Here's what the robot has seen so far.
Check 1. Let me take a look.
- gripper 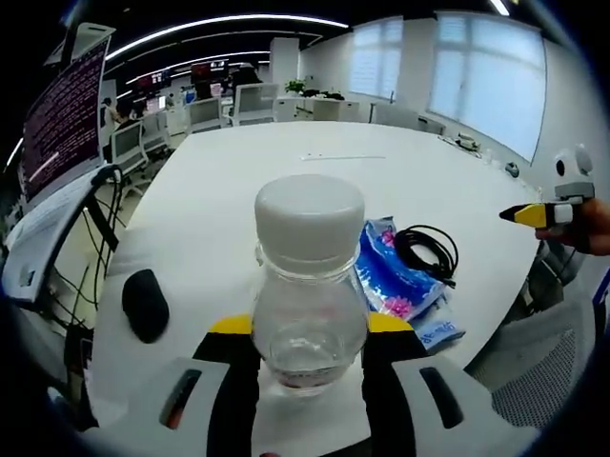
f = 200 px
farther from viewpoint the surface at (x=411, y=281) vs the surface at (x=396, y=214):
The surface at (x=396, y=214).
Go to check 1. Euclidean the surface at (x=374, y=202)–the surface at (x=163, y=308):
15.7 inches.
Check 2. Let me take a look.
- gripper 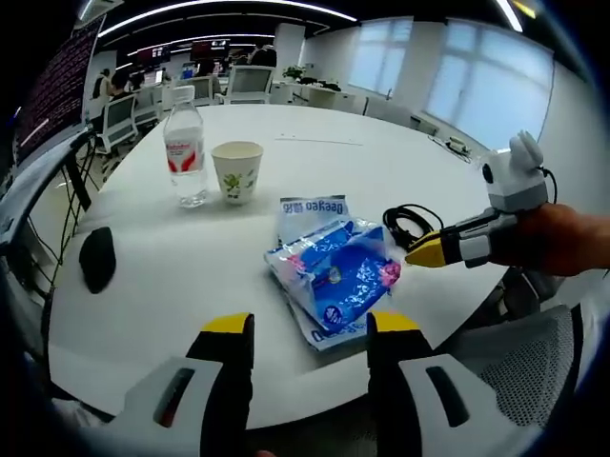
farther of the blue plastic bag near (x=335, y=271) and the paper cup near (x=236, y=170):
The paper cup.
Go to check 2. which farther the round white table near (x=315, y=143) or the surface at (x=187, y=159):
The round white table near (x=315, y=143).
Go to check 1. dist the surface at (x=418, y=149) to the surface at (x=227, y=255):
36.6 inches.
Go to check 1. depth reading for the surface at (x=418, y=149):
31.9 inches.
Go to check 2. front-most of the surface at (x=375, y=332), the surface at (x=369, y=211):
The surface at (x=375, y=332).
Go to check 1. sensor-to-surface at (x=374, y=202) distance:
15.5 inches.
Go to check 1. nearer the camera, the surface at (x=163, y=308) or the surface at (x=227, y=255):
The surface at (x=163, y=308).
